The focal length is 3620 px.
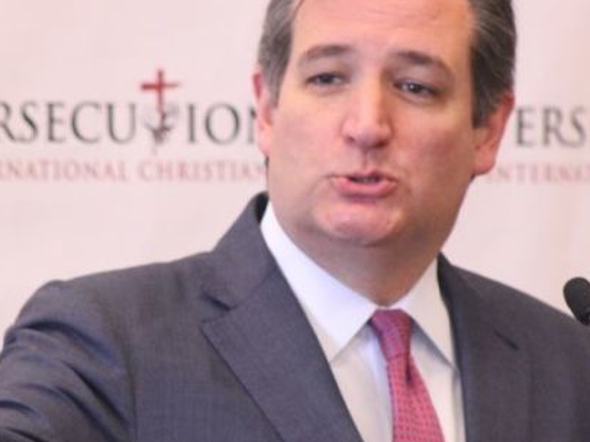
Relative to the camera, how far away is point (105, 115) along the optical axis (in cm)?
660

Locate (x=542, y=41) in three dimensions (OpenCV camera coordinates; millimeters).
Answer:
(478, -347, 6991)

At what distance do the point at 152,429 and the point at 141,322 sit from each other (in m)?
0.24

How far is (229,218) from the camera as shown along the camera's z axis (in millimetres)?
6718

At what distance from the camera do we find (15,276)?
257 inches

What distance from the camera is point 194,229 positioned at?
22.0 ft

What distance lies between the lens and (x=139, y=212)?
664cm

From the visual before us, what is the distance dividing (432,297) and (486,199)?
1.56m

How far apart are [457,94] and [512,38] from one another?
32cm

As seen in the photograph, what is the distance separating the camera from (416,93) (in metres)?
5.30

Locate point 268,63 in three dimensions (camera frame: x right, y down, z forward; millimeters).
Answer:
(-40, -240, 5501)

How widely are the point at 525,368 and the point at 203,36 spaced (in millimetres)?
1480

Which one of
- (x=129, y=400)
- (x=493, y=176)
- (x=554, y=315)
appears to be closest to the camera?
(x=129, y=400)

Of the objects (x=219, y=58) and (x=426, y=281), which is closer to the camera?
(x=426, y=281)

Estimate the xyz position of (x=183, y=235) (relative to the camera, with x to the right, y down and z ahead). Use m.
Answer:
(-0.21, 0.03, 6.69)

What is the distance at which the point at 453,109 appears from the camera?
17.6 feet

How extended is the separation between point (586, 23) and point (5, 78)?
1197 mm

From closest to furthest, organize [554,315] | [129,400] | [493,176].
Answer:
[129,400] → [554,315] → [493,176]

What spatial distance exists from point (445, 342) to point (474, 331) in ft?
0.23

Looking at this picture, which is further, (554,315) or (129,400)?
(554,315)

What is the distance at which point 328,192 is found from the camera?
5.09 m

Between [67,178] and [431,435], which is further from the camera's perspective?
[67,178]

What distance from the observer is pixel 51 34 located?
6.56 metres
